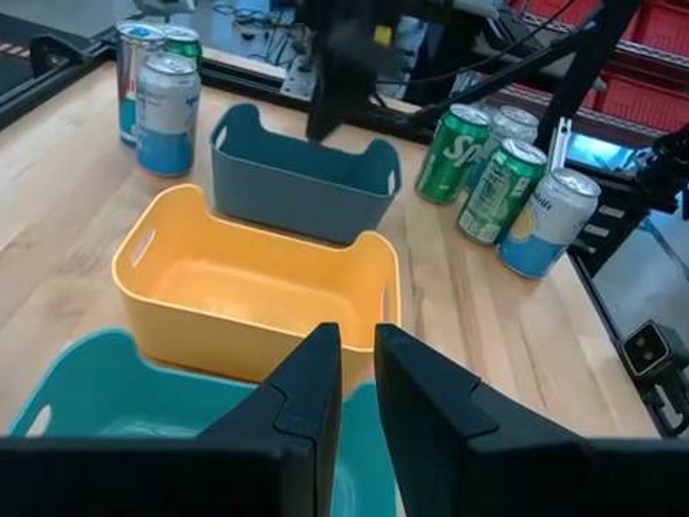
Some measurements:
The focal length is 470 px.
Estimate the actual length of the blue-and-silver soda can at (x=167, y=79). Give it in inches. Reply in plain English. The longest side of the blue-and-silver soda can at (x=167, y=79) is approximately 5.1 in.
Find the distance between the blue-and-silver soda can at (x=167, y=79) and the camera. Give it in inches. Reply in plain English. The blue-and-silver soda can at (x=167, y=79) appears at a camera distance of 18.5 in.
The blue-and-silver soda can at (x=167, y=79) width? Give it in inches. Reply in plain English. The width across the blue-and-silver soda can at (x=167, y=79) works out to 2.4 in.
